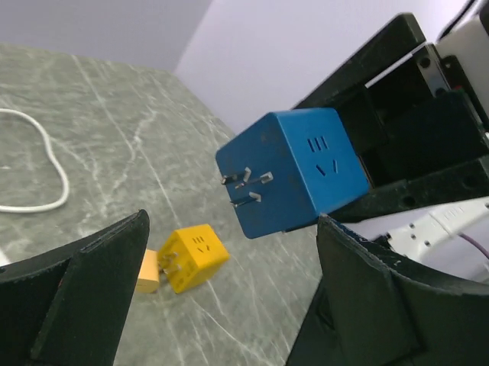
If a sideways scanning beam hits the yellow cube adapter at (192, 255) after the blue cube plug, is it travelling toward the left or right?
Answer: left
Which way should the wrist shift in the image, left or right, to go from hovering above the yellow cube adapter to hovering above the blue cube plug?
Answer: right
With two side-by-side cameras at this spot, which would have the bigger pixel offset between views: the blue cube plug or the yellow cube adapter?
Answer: the blue cube plug
